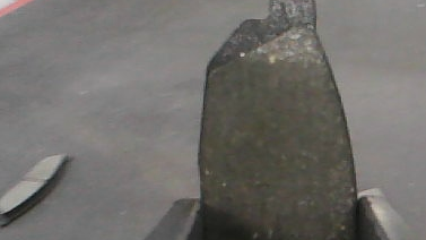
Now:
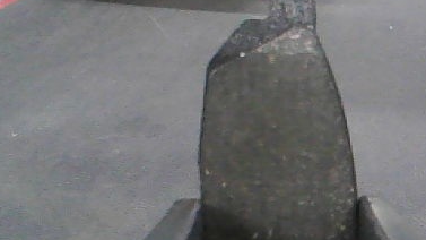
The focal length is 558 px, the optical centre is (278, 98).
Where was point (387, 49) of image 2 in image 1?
[417, 23]
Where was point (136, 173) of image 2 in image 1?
[195, 123]
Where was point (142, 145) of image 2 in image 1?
[199, 101]
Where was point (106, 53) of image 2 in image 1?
[158, 26]
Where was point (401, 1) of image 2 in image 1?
out of view
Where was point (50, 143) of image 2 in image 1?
[116, 99]
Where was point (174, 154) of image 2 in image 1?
hidden
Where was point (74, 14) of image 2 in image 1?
out of view
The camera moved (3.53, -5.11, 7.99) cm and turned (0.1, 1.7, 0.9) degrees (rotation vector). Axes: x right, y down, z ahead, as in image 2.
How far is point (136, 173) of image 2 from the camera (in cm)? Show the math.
Same point in image 1: (195, 123)
Lens distortion: small
Without the rotation = (195, 123) rotated by (-0.1, -1.7, -0.9) degrees = (178, 126)
Parallax in y = 126 - 173 = -47 px
Pixels from centre = 126 - 98 = 28 px
Depth = (focal length × move down - pixels from centre × move ahead) / parallax = (558 × (-5.11) - 28 × 7.99) / (-47) = (-2851.38 - 223.72) / (-47) = -3075.1 / (-47) = 65.4 cm
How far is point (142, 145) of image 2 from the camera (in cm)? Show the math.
Same point in image 1: (199, 101)
Lens distortion: small
Without the rotation = (199, 101) rotated by (-0.1, -1.7, -0.9) degrees = (182, 103)
Parallax in y = 103 - 145 = -42 px
Pixels from centre = 103 - 98 = 5 px
Depth = (focal length × move down - pixels from centre × move ahead) / parallax = (558 × (-5.11) - 5 × 7.99) / (-42) = (-2851.38 - 39.95) / (-42) = -2891.33 / (-42) = 68.8 cm
